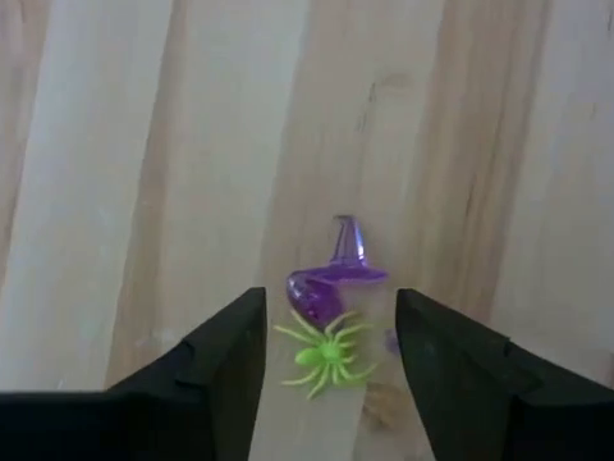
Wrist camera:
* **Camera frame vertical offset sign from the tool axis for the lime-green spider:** Down
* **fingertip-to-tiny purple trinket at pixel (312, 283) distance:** 29 mm
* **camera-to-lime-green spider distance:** 138 mm
